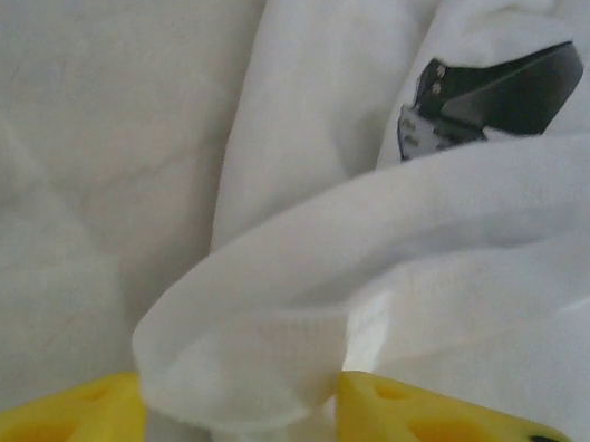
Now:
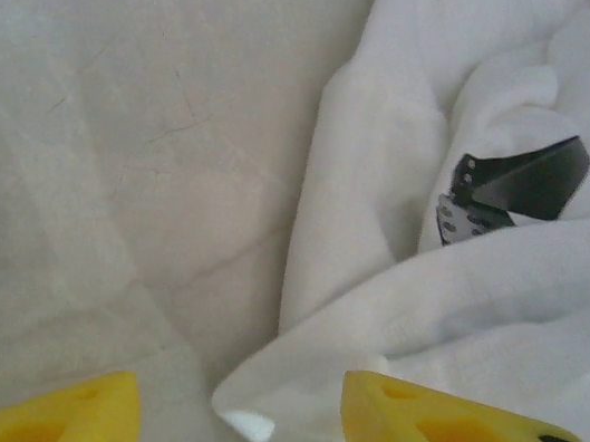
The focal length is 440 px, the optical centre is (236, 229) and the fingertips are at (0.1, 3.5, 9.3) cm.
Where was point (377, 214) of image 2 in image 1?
[329, 126]
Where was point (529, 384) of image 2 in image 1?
[488, 316]
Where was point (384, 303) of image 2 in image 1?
[330, 218]
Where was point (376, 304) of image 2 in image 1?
[325, 221]
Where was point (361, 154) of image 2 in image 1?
[312, 56]
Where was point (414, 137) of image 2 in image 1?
[375, 40]
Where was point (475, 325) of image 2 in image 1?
[437, 248]
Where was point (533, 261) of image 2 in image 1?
[507, 181]
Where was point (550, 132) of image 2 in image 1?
[538, 37]
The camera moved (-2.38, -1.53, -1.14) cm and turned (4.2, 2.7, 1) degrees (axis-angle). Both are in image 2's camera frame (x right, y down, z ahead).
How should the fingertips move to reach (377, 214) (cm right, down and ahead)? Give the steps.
Same point in image 1: (329, 126)
Lens distortion: small
Corrected for the turn = (329, 126) rotated by (-4.2, -2.7, -1) degrees = (305, 159)
Parallax in x = 305 - 377 = -72 px
Pixels from centre = 305 - 236 = 69 px
Depth = (focal length * move right - pixels from centre * move ahead) / parallax = (440 * (-2.38) - 69 * (-1.14)) / (-72) = (-1047.2 - (-78.66)) / (-72) = -968.54 / (-72) = 13.5 cm
Right of the camera = (x - centre x) * depth / focal length = (377 - 236) * 13.5 / 440 = 4.3 cm
Down from the camera = (y - centre y) * depth / focal length = (214 - 229) * 13.5 / 440 = -0.5 cm
Offset = (right, down, depth) - fingertips = (4.3, -0.5, 13.5) - (0.1, 3.5, 9.3) = (4.2, -4.0, 4.2) cm
Would the fingertips close on that exact spot? no
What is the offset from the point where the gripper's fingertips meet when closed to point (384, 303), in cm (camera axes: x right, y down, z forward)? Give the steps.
Same point in image 1: (330, 218)
Lens distortion: small
Corrected for the turn = (330, 218) rotated by (-4.2, -2.7, -1) degrees = (309, 249)
Parallax in x = 309 - 384 = -75 px
Pixels from centre = 309 - 236 = 73 px
Depth = (focal length * move right - pixels from centre * move ahead) / parallax = (440 * (-2.38) - 73 * (-1.14)) / (-75) = (-1047.2 - (-83.22)) / (-75) = -963.98 / (-75) = 12.9 cm
Right of the camera = (x - centre x) * depth / focal length = (384 - 236) * 12.9 / 440 = 4.3 cm
Down from the camera = (y - centre y) * depth / focal length = (303 - 229) * 12.9 / 440 = 2.2 cm
Offset = (right, down, depth) - fingertips = (4.3, 2.2, 12.9) - (0.1, 3.5, 9.3) = (4.2, -1.3, 3.6) cm
Would the fingertips close on that exact spot? no
